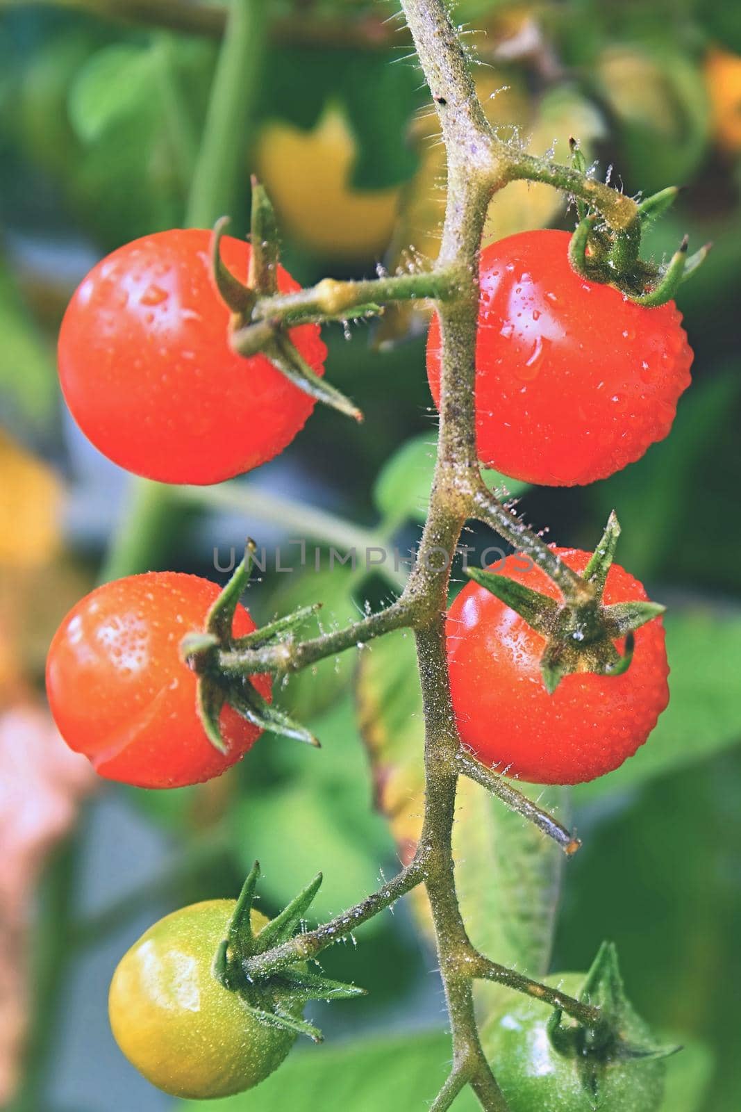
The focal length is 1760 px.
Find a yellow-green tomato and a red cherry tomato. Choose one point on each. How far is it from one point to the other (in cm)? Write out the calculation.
Yellow-green tomato: at (191, 1009), depth ≈ 18.0 cm
Red cherry tomato: at (567, 367), depth ≈ 17.3 cm
Gap across the image ≈ 7.5 cm
Depth gap = 18.0 - 17.3 = 0.7 cm
Distance = sqrt(gap across the image^2 + depth gap^2) = sqrt(7.5^2 + 0.7^2) = 7.5 cm
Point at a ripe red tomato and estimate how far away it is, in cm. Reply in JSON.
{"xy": [174, 365], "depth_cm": 17.0}
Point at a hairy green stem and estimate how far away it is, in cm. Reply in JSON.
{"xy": [357, 295], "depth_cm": 15.7}
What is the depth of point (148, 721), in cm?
17.4
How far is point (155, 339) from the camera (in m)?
0.170
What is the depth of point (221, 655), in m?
0.164
